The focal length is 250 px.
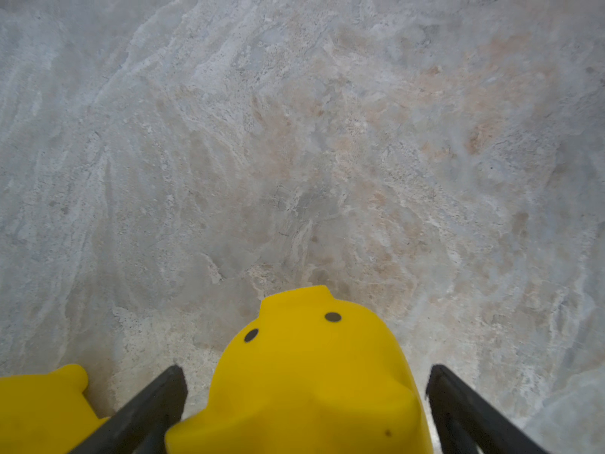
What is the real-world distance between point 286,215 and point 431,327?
0.128m

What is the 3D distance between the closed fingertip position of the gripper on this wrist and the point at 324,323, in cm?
1.8

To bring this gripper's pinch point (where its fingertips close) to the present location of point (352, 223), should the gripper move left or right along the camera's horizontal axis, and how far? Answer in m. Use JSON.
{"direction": "right", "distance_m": 0.036}

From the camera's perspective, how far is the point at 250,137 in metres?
0.208

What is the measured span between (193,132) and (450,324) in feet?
0.789

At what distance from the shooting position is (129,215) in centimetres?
21.0

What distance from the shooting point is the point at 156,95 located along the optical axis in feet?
0.732

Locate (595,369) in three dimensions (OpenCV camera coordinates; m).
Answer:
(0.194, 0.088, 0.161)

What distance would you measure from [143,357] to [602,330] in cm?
32.3

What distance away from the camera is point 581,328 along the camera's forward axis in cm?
16.5

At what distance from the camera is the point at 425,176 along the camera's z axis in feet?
0.619

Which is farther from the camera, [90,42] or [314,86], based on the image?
[90,42]

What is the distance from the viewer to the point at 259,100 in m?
0.212

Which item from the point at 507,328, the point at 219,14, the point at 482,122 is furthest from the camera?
the point at 219,14

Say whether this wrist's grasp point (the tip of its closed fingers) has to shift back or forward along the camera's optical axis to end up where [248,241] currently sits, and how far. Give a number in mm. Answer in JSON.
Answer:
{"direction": "forward", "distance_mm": 102}

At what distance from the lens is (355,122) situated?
0.656ft

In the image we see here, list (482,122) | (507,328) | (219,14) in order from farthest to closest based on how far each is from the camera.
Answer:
(219,14), (482,122), (507,328)

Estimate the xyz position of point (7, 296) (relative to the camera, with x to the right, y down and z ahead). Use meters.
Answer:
(-0.240, 0.053, 0.211)

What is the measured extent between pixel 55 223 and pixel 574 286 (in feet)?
1.307

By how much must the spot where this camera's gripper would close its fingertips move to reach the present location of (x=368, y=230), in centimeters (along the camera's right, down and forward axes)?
(4.6, -5.0, 9.3)

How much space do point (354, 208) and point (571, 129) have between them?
0.554ft

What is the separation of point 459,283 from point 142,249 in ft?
0.790

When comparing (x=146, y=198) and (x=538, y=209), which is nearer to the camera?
(x=538, y=209)

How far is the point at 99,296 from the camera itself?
203 mm

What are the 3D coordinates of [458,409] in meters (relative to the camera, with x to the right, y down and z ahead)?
(0.046, 0.050, 0.073)

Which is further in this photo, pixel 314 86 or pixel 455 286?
pixel 314 86

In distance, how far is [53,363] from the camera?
0.652ft
